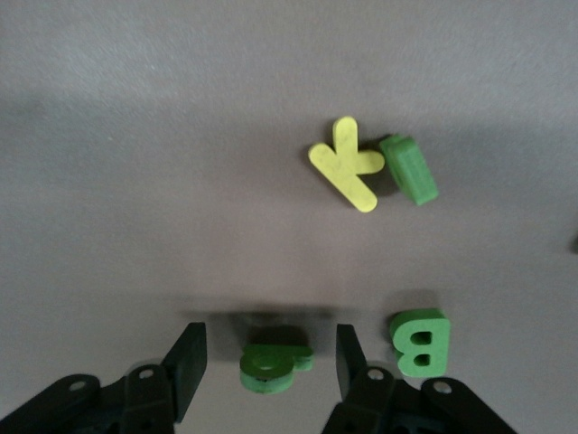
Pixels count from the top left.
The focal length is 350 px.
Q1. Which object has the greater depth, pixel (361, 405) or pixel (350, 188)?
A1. Pixel (350, 188).

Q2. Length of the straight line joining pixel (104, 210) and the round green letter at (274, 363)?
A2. 0.097 m.

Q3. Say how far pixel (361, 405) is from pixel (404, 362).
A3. 0.075 m.

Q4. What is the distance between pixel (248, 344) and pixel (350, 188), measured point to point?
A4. 0.087 m.

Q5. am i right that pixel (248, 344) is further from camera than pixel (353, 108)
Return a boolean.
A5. True

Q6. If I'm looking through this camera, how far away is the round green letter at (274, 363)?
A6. 0.152 m.

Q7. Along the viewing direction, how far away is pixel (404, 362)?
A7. 0.159 m.

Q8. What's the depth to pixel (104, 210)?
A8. 0.146 m.

